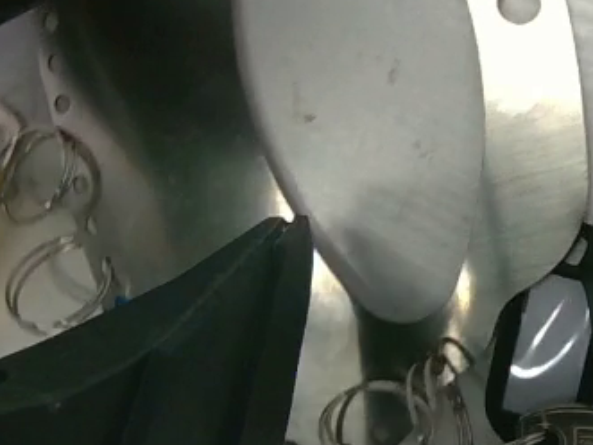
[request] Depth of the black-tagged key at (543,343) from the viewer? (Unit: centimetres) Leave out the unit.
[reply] 15
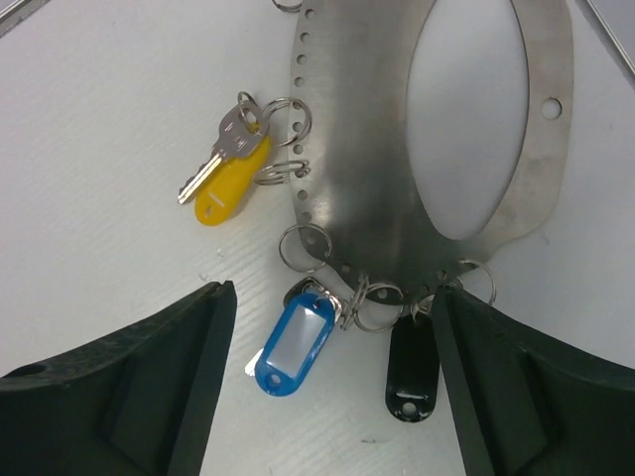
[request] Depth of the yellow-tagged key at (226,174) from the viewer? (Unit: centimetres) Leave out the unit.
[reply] 18
